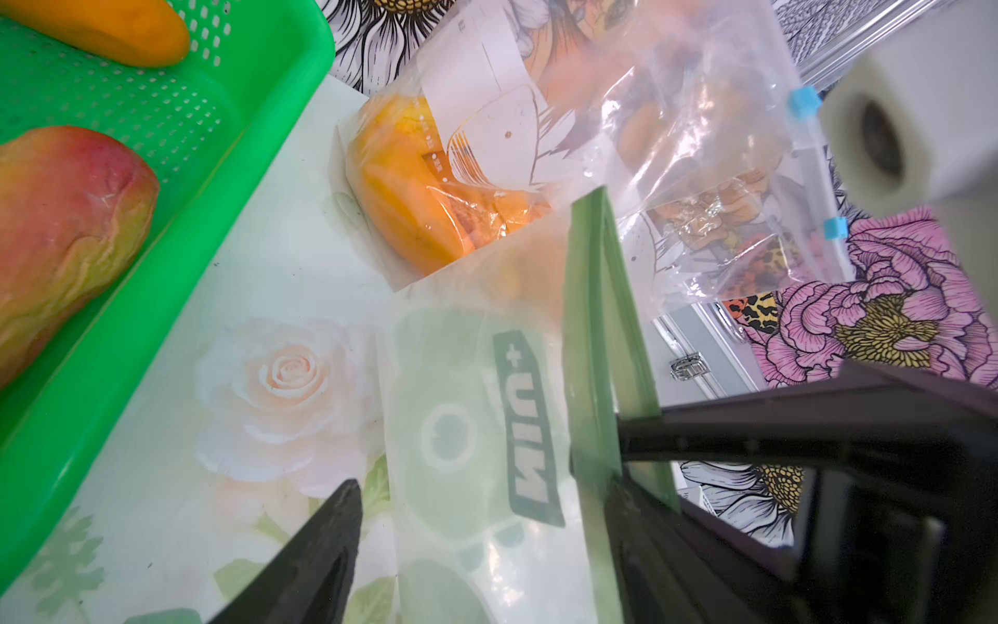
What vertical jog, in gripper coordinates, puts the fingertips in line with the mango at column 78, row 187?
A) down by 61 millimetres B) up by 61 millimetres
B

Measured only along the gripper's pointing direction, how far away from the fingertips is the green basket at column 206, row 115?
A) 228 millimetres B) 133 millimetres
A

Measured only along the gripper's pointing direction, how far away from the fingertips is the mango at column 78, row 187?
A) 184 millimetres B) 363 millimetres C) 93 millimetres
C

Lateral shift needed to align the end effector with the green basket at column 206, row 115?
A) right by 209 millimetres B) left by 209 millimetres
B

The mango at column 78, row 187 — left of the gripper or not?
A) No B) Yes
B

